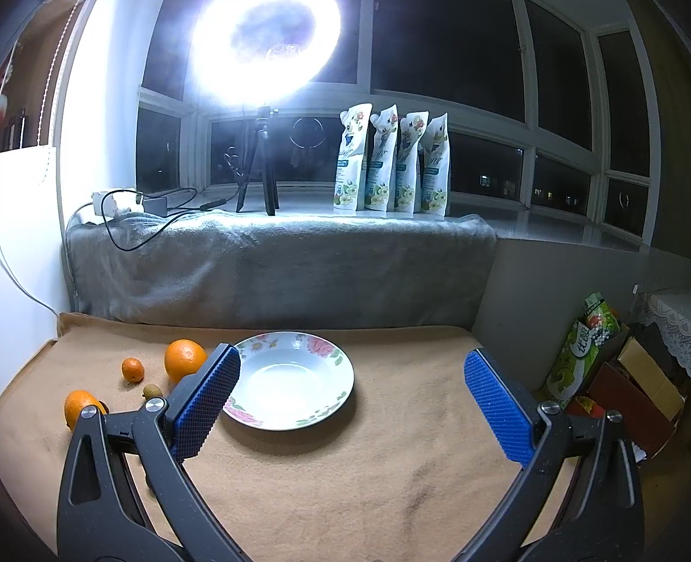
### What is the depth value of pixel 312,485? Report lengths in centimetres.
20.4 cm

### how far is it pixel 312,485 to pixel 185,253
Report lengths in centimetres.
34.8 cm

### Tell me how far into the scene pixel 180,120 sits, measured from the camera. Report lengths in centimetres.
83.2 cm

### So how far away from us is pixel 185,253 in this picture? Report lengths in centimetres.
35.6 cm

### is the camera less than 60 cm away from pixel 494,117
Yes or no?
no

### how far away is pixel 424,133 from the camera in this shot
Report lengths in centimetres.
50.3 cm

